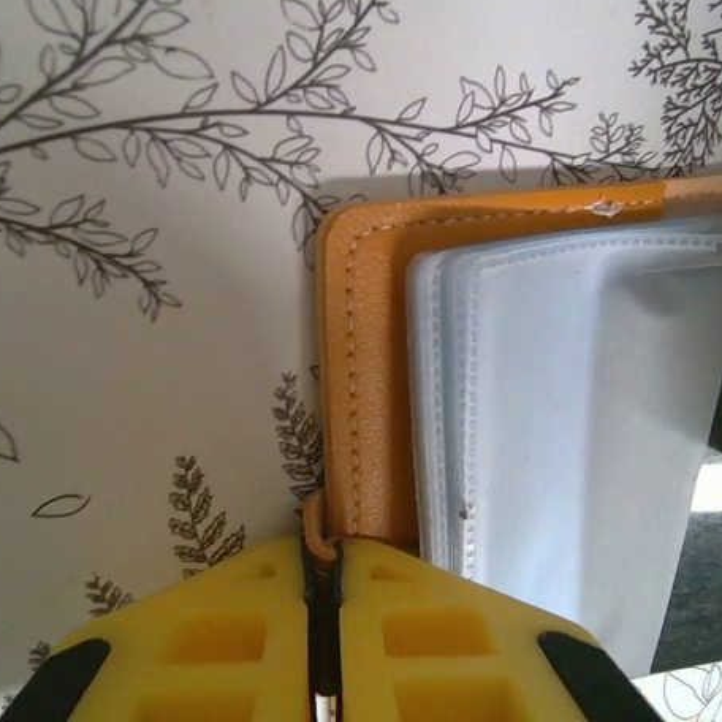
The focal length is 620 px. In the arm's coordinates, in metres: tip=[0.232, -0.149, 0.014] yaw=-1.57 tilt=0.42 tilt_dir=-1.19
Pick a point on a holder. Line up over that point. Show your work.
Holder: at (366, 376)
Going straight down, the gripper lands at: (312, 553)
Gap right in the image ≈ 0.007 m
Gap up in the image ≈ 0.030 m
Image right, in the arm's axes = (cos(yaw), sin(yaw)) = (cos(-1.57), sin(-1.57)) = (0.001, -1.000)
Image up, in the arm's axes = (-sin(yaw), cos(yaw)) = (1.000, 0.001)
Move = gap right · image right + gap up · image up = 0.007 · (0.001, -1.000) + 0.030 · (1.000, 0.001) = (0.030, -0.007) m
Target = tip + move = (0.232, -0.149) + (0.030, -0.007) = (0.262, -0.156) m
Distance to move = √(0.030² + (-0.007)²) = 0.031 m
Lined up before moving (within 0.02 m)? 0.031 ≥ 0.02, so no
